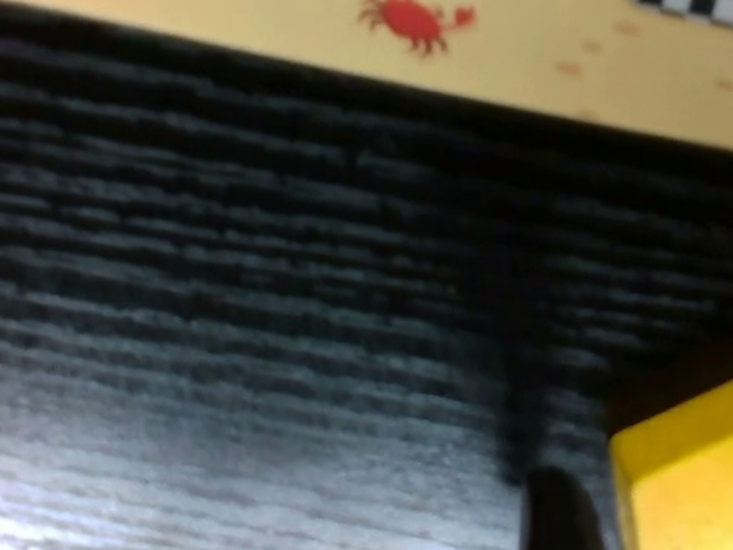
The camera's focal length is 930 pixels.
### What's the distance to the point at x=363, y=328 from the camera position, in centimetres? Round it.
12 cm

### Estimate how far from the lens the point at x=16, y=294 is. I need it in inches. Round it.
5 in

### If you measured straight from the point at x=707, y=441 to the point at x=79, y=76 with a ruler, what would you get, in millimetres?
88 mm

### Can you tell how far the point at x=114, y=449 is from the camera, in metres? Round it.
0.13 m

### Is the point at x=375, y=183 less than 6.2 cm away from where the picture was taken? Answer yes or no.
no

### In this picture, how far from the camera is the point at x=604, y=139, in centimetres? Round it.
11 cm

